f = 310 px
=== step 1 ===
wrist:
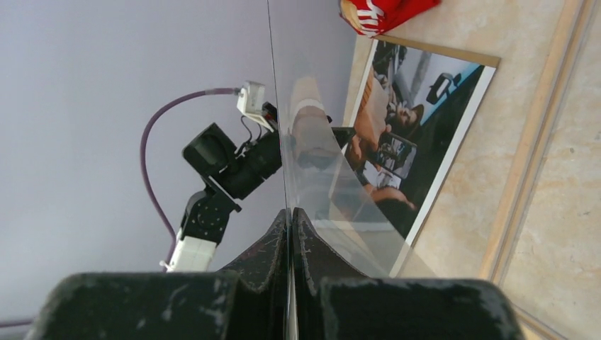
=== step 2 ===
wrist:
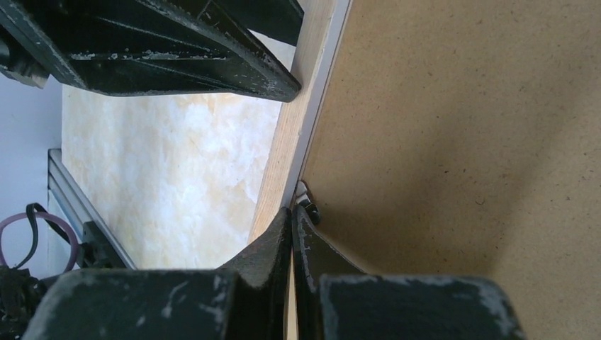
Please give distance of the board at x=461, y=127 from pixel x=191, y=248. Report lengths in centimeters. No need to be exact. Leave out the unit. 21
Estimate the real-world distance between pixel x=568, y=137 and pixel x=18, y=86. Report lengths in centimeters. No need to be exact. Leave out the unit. 61
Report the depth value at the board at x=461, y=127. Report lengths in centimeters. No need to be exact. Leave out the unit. 10
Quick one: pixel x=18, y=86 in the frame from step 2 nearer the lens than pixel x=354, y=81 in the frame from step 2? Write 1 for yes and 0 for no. 0
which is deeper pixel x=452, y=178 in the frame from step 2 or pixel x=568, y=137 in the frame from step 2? pixel x=452, y=178 in the frame from step 2
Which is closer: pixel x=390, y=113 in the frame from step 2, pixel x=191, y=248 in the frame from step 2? pixel x=390, y=113 in the frame from step 2
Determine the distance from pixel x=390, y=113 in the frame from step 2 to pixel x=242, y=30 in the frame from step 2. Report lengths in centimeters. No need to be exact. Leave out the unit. 6
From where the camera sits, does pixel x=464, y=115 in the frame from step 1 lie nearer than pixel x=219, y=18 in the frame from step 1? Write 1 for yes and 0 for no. 1
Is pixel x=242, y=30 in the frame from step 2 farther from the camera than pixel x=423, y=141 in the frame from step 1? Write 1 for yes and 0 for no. 0
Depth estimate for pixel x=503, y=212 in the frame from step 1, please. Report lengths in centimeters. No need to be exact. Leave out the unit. 40
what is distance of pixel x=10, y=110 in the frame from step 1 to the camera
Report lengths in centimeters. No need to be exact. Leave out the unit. 56
